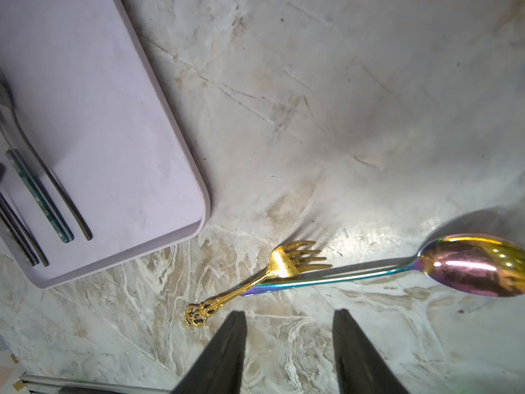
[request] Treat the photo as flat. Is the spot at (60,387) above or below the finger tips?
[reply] below
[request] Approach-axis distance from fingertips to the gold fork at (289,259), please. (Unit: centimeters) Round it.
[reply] 8
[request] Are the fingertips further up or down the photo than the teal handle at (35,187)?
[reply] down
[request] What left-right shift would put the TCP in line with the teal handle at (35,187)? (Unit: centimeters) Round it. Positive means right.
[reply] -30
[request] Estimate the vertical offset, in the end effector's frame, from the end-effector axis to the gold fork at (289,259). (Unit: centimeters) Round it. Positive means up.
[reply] -4
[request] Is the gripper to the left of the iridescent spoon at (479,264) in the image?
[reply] yep
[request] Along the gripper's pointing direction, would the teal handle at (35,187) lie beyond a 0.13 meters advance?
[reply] yep
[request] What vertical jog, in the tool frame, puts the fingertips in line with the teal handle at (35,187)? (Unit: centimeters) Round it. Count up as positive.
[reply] -2
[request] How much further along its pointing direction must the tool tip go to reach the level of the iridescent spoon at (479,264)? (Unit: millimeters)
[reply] 31
